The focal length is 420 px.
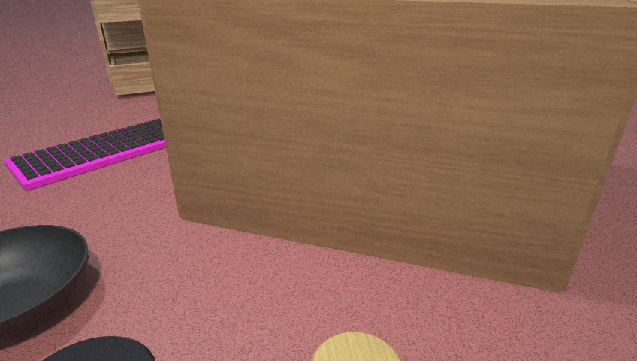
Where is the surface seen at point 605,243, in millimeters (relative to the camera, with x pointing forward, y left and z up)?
(556, -377, -82)

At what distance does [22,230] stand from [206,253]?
0.218 meters

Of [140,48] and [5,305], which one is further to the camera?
[140,48]

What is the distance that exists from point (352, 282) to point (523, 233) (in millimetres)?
194

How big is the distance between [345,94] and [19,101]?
3.359 feet

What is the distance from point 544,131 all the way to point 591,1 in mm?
120

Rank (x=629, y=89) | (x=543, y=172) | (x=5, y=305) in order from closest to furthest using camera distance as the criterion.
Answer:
(x=629, y=89) → (x=543, y=172) → (x=5, y=305)

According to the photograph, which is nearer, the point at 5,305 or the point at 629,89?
the point at 629,89

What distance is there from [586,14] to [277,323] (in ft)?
1.306

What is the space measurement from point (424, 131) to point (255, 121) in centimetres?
19.4

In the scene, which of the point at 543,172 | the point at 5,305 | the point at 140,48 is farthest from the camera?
the point at 140,48

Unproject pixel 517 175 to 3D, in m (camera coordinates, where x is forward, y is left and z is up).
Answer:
(0.430, -0.202, 0.005)

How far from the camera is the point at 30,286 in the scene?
0.480m

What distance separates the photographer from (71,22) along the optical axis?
2.298 m

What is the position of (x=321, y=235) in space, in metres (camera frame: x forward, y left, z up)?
(0.543, -0.004, -0.071)

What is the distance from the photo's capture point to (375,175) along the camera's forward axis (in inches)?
18.87

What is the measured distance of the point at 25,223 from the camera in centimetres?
59.9

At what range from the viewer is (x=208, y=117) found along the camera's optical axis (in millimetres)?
513

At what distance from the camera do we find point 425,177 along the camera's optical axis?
462 millimetres

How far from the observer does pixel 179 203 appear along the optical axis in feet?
1.949

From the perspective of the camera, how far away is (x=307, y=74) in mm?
449

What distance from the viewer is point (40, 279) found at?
0.491 metres

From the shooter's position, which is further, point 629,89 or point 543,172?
point 543,172
